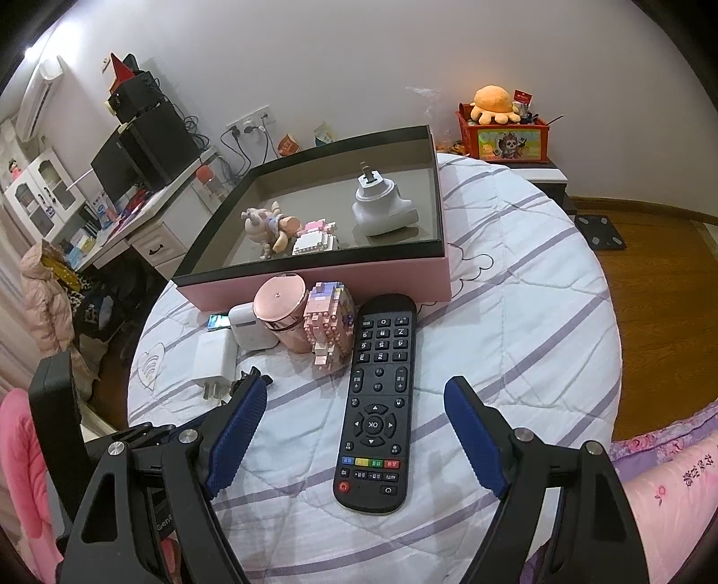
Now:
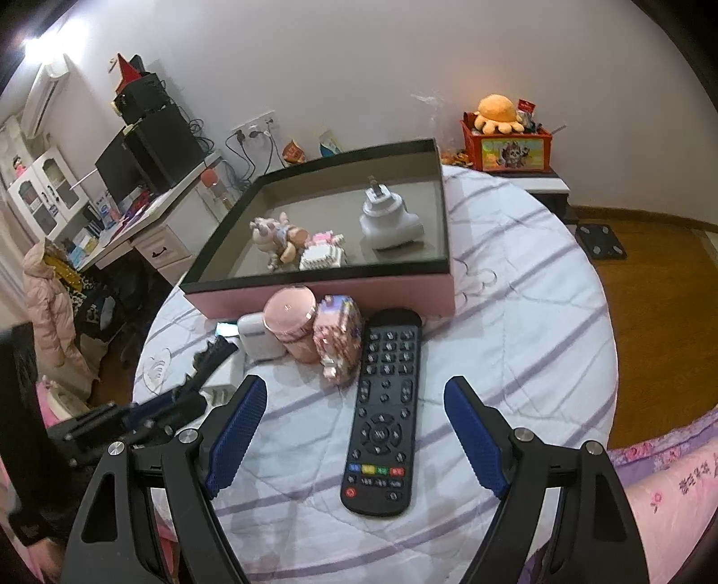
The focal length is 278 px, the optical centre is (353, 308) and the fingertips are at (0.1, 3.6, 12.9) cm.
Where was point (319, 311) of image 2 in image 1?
[309, 297]
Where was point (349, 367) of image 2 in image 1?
[341, 355]
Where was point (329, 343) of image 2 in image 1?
[320, 330]
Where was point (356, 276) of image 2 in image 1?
[348, 261]
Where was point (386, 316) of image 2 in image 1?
[379, 302]
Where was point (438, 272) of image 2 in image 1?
[432, 256]
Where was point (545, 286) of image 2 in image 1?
[544, 270]
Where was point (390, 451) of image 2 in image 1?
[384, 442]
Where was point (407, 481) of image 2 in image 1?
[402, 474]
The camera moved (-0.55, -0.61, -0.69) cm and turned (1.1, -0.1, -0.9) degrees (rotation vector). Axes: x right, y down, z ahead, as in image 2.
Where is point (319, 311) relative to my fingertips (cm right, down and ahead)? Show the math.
In image 1: (309, 297)
Lens distortion: small
With the camera's turn undone = (309, 297) rotated by (-1.1, 0.1, 0.9) degrees = (310, 302)
Parallax in x = 310 - 319 = -9 px, too small to triangulate
Depth ≈ 19.8 cm
Right of the camera = (x - centre x) * depth / focal length = (319 - 353) * 19.8 / 278 = -2.4 cm
Down from the camera = (y - centre y) * depth / focal length = (311 - 308) * 19.8 / 278 = 0.2 cm
From the fingertips = (right, down, depth) - fingertips = (-2.4, 0.2, 19.8) - (0.1, 3.6, 12.9) = (-2.5, -3.4, 6.9) cm
If I closed now, would that point be between the fingertips? no
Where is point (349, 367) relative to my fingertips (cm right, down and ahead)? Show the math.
In image 1: (341, 355)
Lens distortion: small
With the camera's turn undone = (341, 355) rotated by (-1.1, 0.1, 0.9) degrees = (341, 360)
Parallax in x = 341 - 349 = -8 px, too small to triangulate
Depth ≈ 20.4 cm
Right of the camera = (x - centre x) * depth / focal length = (349 - 353) * 20.4 / 278 = -0.3 cm
Down from the camera = (y - centre y) * depth / focal length = (367 - 308) * 20.4 / 278 = 4.3 cm
From the fingertips = (right, down, depth) - fingertips = (-0.3, 4.3, 20.4) - (0.1, 3.6, 12.9) = (-0.4, 0.7, 7.5) cm
If I closed now, would that point be between the fingertips? no
